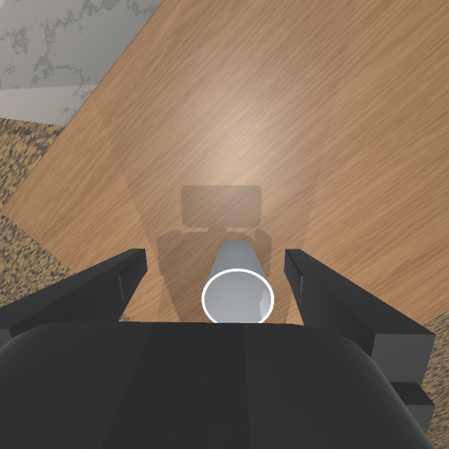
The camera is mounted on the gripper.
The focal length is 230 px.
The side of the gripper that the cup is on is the right.
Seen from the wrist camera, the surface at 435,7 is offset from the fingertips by twenty-three centimetres to the right.
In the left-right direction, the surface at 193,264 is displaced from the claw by five centimetres to the left.
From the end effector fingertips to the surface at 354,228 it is twenty-eight centimetres.
